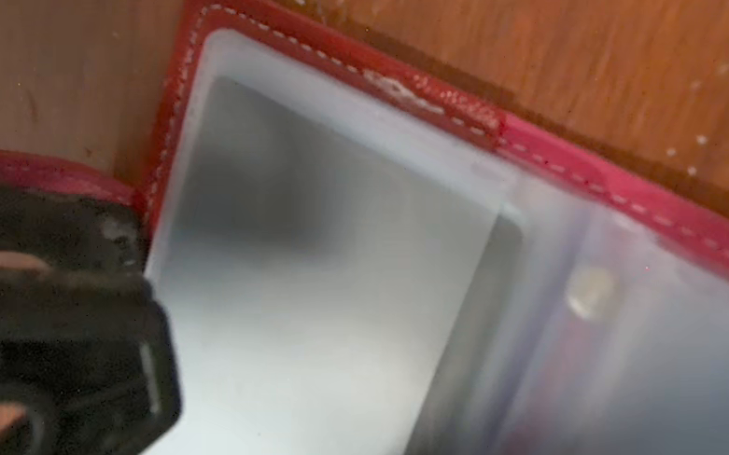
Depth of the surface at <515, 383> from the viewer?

0.087 m

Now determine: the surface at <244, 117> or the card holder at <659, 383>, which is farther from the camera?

The surface at <244, 117>

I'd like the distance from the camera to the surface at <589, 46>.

0.081 m

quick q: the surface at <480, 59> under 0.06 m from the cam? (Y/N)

N

